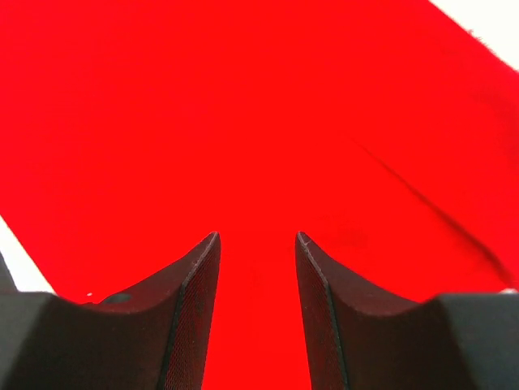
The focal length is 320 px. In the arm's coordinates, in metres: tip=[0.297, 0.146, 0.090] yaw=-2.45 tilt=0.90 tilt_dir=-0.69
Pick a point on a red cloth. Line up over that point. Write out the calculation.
Red cloth: at (165, 123)
Spot straight below the gripper: (283, 227)
Error right in the image: about -0.090 m
Error up in the image: about 0.077 m
Image right, in the arm's axes = (cos(yaw), sin(yaw)) = (cos(-2.45), sin(-2.45)) = (-0.770, -0.638)
Image up, in the arm's axes = (-sin(yaw), cos(yaw)) = (0.638, -0.770)
Move = error right * image right + error up * image up = -0.090 * (-0.770, -0.638) + 0.077 * (0.638, -0.770) = (0.118, -0.002) m
Target = tip + move = (0.297, 0.146) + (0.118, -0.002) = (0.415, 0.144) m
Length of the move = sqrt(0.118^2 + (-0.002)^2) = 0.118 m
Lined up before the move (within 0.02 m)? 0.118 >= 0.02, so no
